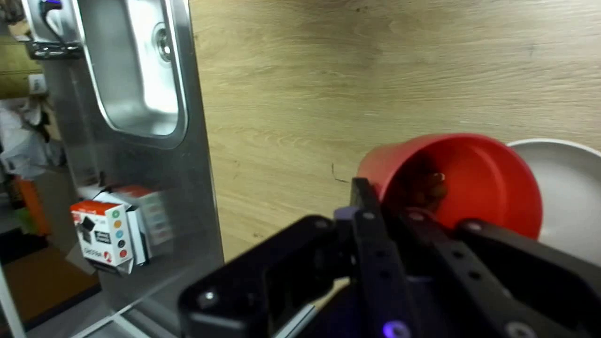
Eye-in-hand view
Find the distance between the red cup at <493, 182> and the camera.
18.6 cm
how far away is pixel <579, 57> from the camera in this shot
33.3 cm
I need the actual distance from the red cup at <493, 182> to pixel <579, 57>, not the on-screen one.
24.9 cm
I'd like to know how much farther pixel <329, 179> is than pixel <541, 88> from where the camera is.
18.5 cm
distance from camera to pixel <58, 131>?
97.6 cm
